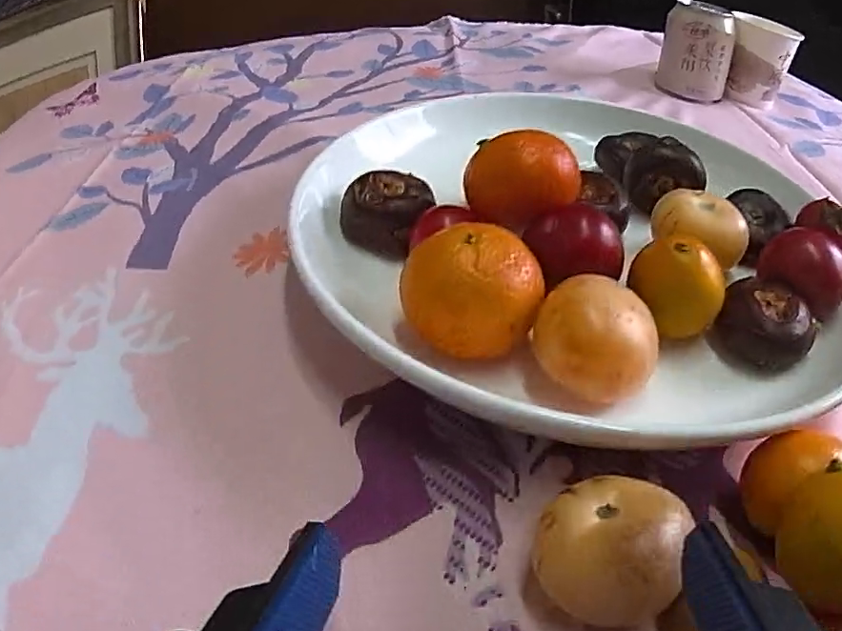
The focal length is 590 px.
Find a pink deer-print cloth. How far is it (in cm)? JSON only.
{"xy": [91, 404], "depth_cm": 17.6}
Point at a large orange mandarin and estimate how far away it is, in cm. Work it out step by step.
Pixel: (472, 288)
Opposite edges: (400, 291), (544, 291)
Apparent span = 544 - 400 = 144 px
Real span ~ 4.6 cm
Depth = focal length * real span / apparent span = 590 * 4.6 / 144 = 18.8 cm
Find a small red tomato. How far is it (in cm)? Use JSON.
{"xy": [801, 257], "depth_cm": 21.5}
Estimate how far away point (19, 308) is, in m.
0.20
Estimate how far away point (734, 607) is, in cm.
8.8
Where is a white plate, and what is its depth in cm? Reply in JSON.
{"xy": [695, 399], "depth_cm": 19.9}
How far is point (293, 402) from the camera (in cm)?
19.1
